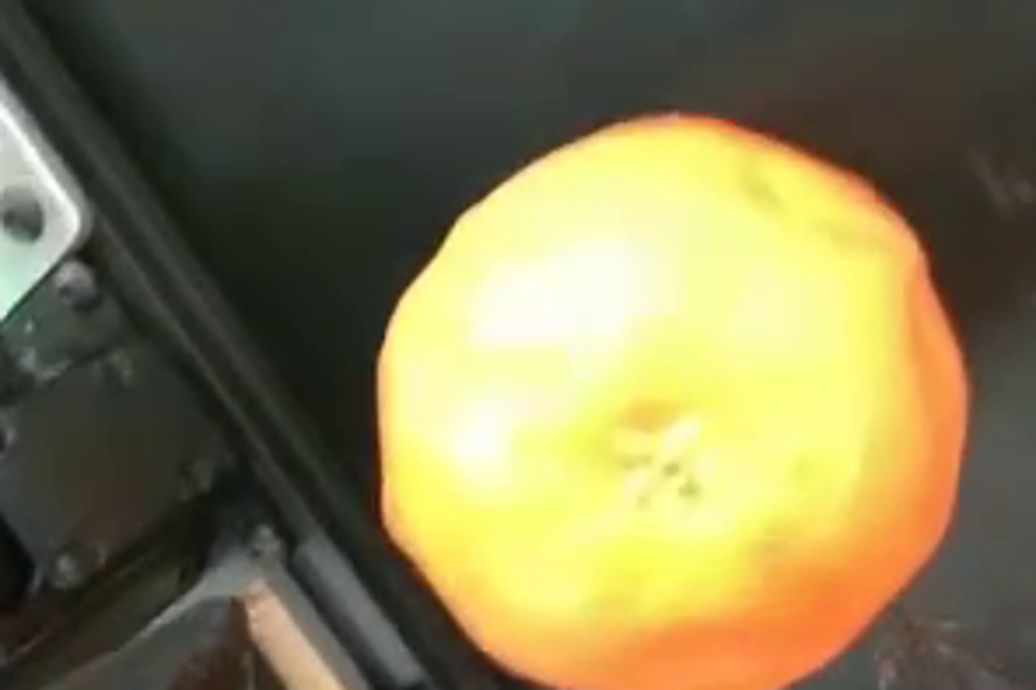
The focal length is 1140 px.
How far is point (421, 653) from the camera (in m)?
0.20
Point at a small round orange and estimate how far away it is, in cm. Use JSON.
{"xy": [677, 383], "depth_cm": 10.8}
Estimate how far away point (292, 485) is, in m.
0.20
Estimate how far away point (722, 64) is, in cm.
15.7
